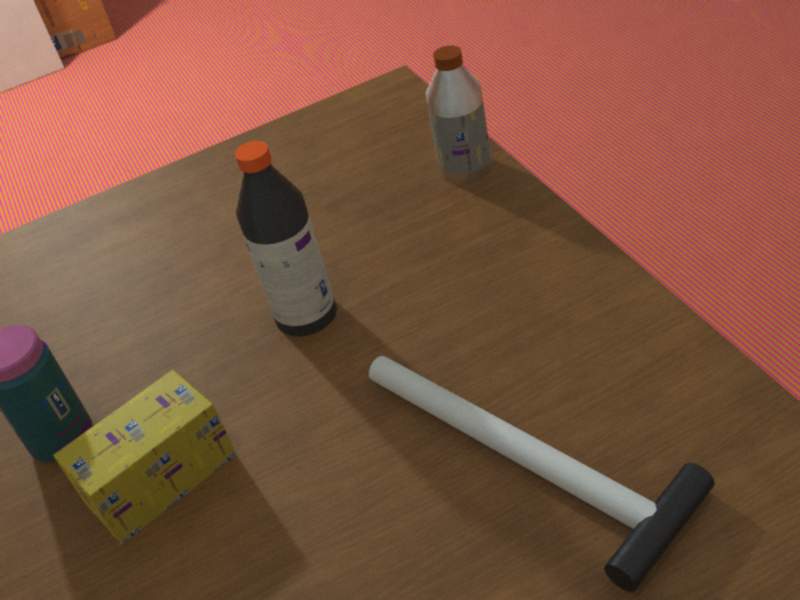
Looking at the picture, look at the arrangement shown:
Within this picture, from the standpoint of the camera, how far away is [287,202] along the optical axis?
2.907 feet

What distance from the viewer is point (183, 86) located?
9.031ft

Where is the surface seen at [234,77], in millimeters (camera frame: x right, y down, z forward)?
(-459, -617, 2738)

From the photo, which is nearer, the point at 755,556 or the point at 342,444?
the point at 755,556

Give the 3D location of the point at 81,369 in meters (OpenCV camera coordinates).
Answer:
(-0.323, 0.070, 1.000)

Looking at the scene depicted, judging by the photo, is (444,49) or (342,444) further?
(444,49)

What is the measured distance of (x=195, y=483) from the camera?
859mm

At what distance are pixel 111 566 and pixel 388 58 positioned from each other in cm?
205.3

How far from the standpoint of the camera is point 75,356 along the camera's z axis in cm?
101.7

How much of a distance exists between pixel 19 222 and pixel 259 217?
1.715 meters

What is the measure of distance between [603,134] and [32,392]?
165.0 cm

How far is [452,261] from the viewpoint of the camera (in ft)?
3.348

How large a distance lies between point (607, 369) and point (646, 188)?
127.1cm

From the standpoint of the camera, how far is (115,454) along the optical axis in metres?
0.811

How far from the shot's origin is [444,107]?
104.7 cm

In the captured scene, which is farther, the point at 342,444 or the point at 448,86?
the point at 448,86

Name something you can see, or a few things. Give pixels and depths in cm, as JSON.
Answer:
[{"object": "hammer", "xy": [566, 474], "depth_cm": 77.4}, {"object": "bottle", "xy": [458, 119], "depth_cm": 105.5}]

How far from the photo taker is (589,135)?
88.23 inches
